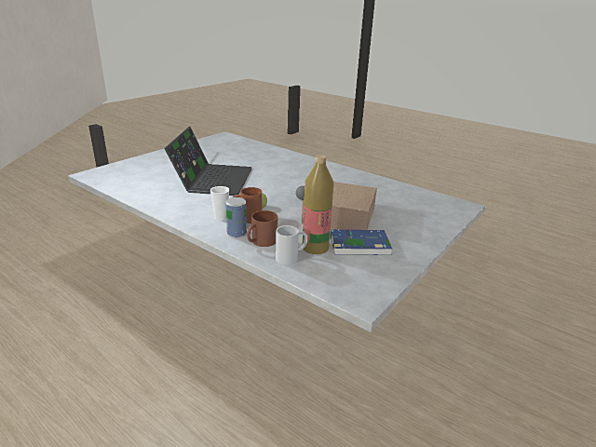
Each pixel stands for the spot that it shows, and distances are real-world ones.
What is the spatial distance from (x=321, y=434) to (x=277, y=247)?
70.3 centimetres

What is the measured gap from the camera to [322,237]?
4.556 ft

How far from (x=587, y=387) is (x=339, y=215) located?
1237 mm

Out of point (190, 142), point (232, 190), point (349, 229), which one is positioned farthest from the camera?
point (190, 142)

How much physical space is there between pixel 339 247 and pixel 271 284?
0.965 metres

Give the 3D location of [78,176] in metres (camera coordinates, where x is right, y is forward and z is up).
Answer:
(-0.941, 1.906, 0.202)

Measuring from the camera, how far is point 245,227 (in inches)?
58.72

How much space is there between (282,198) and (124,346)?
3.018 feet

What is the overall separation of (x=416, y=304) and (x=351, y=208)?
91.8 cm

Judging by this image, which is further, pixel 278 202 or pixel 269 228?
pixel 278 202

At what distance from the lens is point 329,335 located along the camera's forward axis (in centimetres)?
198.1

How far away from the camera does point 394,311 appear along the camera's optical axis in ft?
7.045

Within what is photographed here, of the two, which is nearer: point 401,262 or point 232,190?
point 401,262

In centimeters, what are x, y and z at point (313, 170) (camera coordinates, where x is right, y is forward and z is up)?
(4.5, 131.5, 15.6)

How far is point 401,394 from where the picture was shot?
1705mm

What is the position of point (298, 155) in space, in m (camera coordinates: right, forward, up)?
(0.002, 2.239, 0.340)

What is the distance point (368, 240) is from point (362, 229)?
8.6 centimetres

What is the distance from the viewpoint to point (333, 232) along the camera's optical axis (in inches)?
59.00

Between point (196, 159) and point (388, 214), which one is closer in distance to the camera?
point (388, 214)

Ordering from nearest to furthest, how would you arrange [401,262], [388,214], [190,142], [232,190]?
[401,262]
[388,214]
[232,190]
[190,142]

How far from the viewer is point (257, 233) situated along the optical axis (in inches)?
56.06

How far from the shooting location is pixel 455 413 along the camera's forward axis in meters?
1.638

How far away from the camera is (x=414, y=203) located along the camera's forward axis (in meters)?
1.782
